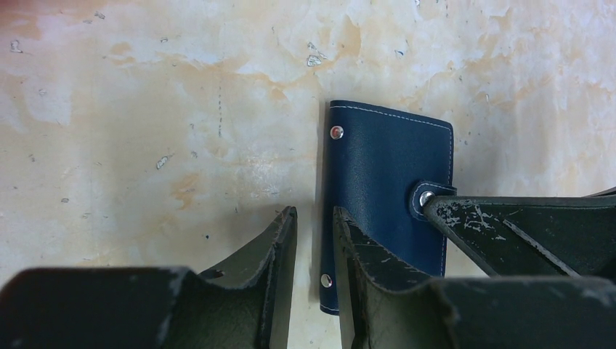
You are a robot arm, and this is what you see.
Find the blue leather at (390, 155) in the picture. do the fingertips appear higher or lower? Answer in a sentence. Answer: In the picture, the fingertips appear lower than the blue leather at (390, 155).
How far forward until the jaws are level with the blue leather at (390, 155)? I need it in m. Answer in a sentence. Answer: The along-axis distance from the fingertips to the blue leather at (390, 155) works out to 0.034 metres.
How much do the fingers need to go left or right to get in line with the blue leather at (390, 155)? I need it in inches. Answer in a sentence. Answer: The left/right displacement of the blue leather at (390, 155) relative to the tool tip is 1.6 inches right.
